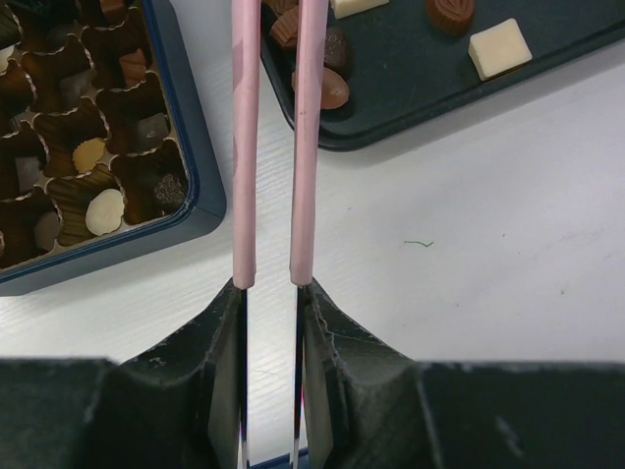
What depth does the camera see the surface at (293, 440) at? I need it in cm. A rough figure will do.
about 26 cm

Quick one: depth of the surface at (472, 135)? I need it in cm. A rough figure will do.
about 27 cm

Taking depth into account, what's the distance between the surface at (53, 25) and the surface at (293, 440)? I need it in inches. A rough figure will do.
about 13 in

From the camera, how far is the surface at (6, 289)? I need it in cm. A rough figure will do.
about 25 cm

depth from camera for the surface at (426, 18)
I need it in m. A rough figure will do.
about 0.28 m

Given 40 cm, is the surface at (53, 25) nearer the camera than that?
yes

